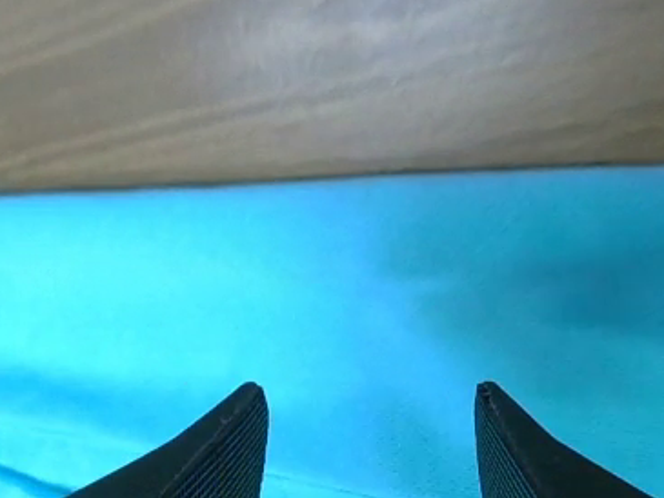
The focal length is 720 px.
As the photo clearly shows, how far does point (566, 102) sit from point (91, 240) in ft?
0.50

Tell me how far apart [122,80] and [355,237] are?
0.263 feet

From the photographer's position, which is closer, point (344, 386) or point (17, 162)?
point (344, 386)

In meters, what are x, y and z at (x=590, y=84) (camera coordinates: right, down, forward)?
(0.053, -0.033, 0.143)

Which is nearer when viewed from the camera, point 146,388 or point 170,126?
point 170,126

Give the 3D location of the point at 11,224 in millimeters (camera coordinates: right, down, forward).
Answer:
(-106, -8, 249)

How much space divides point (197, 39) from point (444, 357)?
103 mm

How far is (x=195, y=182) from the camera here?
207 mm

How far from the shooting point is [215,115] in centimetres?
19.5

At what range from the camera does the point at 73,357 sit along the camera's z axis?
25.7cm

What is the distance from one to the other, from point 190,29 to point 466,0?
0.07m

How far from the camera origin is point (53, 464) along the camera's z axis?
292 mm

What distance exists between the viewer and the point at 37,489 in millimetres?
300

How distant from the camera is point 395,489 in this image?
0.21m

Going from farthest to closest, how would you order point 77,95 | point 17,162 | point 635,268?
point 17,162 → point 77,95 → point 635,268

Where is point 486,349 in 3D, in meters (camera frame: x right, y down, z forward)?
(0.039, 0.026, 0.177)

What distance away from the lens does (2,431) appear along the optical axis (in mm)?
298

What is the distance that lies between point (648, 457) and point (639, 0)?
0.10 m

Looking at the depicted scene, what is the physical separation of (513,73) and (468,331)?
64mm

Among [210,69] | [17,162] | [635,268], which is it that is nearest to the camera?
[635,268]

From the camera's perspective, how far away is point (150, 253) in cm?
22.4

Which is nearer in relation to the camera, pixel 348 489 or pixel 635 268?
pixel 635 268

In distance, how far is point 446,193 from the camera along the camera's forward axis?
0.549 feet
